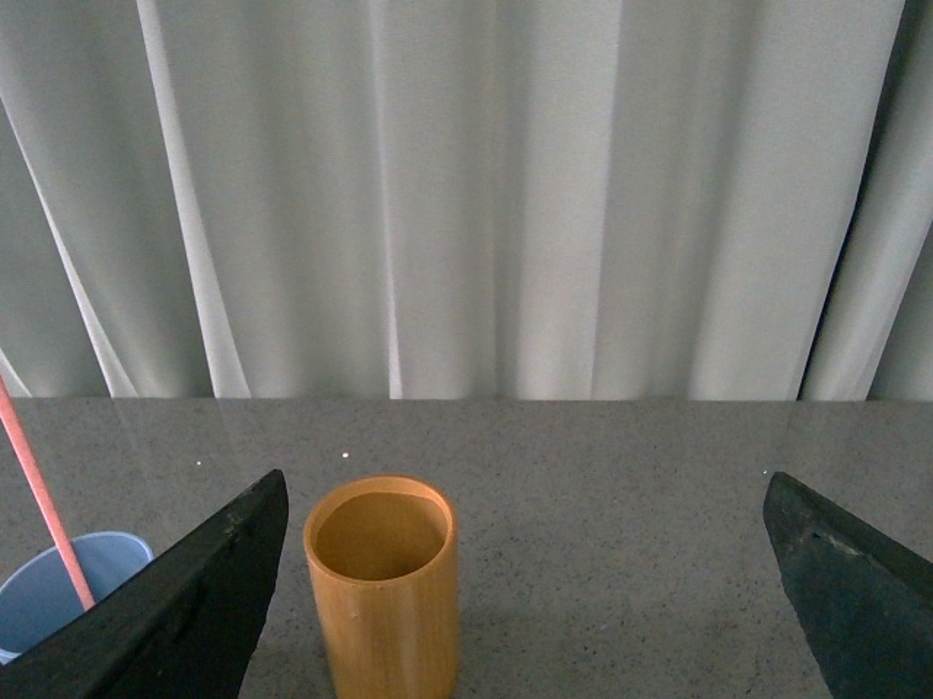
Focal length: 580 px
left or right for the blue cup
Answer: left
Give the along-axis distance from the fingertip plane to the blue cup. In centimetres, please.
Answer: about 13.1 centimetres
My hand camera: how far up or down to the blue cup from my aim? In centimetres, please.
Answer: 20.9 centimetres down
